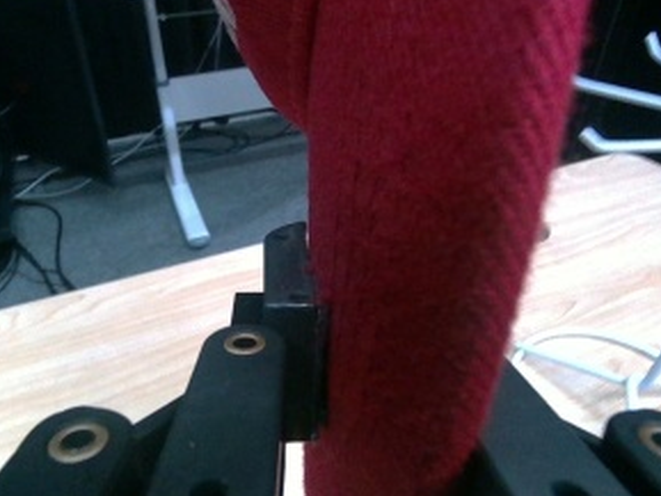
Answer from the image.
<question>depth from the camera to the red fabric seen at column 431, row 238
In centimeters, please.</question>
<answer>5.6</answer>
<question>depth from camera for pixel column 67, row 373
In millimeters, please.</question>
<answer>357</answer>
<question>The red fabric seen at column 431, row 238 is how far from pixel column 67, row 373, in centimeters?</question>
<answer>38.0</answer>
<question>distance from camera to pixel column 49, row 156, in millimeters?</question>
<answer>1647</answer>
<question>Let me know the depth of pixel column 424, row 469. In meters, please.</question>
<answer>0.066</answer>
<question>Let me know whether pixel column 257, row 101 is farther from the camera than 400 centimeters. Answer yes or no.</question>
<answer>no</answer>
